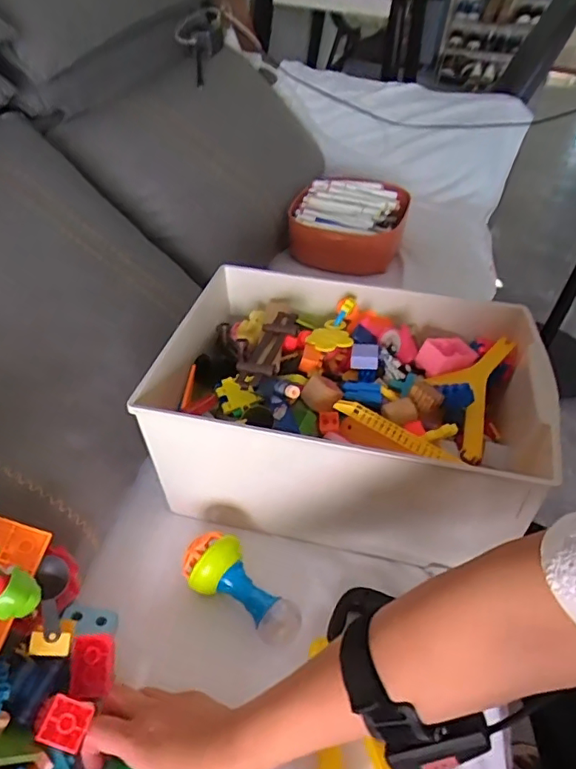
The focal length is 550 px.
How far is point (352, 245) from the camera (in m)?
1.082
